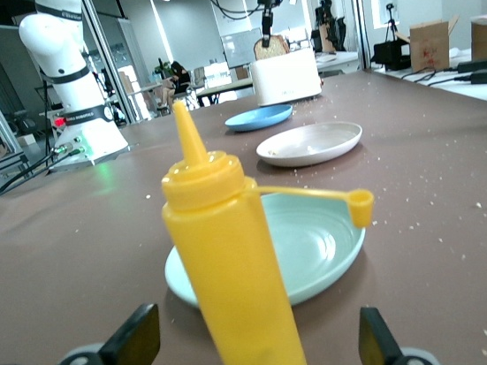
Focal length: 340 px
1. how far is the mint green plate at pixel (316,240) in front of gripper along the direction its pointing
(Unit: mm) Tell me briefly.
Estimated 189 mm.
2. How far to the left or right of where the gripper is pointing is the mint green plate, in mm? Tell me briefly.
About 45 mm to the right, I think.
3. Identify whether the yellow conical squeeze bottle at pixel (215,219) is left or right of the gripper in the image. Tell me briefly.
Left!
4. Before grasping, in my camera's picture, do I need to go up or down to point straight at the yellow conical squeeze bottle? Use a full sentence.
Head up to aim at the yellow conical squeeze bottle.
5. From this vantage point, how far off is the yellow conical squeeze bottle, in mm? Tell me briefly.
Maybe 148 mm.
